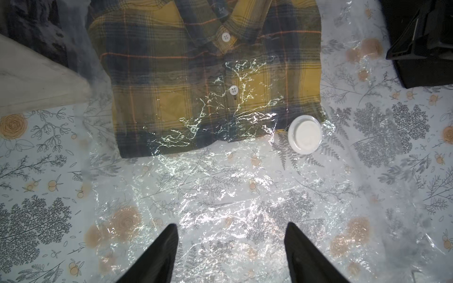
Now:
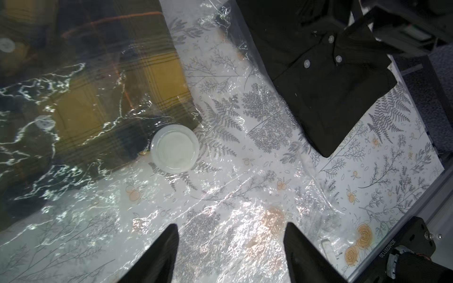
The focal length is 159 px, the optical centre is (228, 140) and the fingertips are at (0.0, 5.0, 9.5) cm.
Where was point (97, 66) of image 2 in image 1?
[277, 61]
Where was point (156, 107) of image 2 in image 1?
[299, 100]
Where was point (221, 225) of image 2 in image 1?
[313, 212]
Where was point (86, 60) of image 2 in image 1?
[272, 55]
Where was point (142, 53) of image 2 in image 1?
[303, 58]
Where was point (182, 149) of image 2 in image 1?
[313, 136]
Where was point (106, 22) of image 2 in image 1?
[289, 32]
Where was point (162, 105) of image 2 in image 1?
[303, 99]
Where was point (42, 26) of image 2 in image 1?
[253, 29]
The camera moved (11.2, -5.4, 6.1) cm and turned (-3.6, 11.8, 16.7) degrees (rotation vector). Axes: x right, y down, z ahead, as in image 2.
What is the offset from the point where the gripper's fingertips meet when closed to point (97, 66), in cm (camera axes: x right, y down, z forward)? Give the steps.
Same point in image 1: (277, 61)
Lens distortion: small
With the camera's turn undone = (277, 61) rotated by (3.6, -11.8, -16.7) degrees = (218, 44)
Parallax in x = 218 - 97 = 121 px
Pixels from centre = 218 - 228 = -10 px
Depth = (focal length × move right - pixels from centre × move ahead) / parallax = (159 × 11.2 - (-10) × 6.1) / 121 = (1780.8 - (-61)) / 121 = 1841.8 / 121 = 15.2 cm
Right of the camera ≈ -12.5 cm
Down from the camera ≈ -6.7 cm
Offset = (right, down, depth) - fingertips = (-12.5, -6.7, 15.2) - (0.0, 5.0, 9.5) = (-12.5, -11.7, 5.7) cm
Between the fingers? no
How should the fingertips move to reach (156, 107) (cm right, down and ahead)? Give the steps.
Same point in image 1: (299, 100)
Lens distortion: small
With the camera's turn undone = (299, 100) rotated by (3.6, -11.8, -16.7) degrees = (249, 78)
Parallax in x = 249 - 156 = 93 px
Pixels from centre = 249 - 228 = 21 px
Depth = (focal length × move right - pixels from centre × move ahead) / parallax = (159 × 11.2 - 21 × 6.1) / 93 = (1780.8 - 128.1) / 93 = 1652.7 / 93 = 17.8 cm
Right of the camera ≈ -8.0 cm
Down from the camera ≈ -3.4 cm
Offset = (right, down, depth) - fingertips = (-8.0, -3.4, 17.8) - (0.0, 5.0, 9.5) = (-8.0, -8.4, 8.3) cm
Between the fingers? no
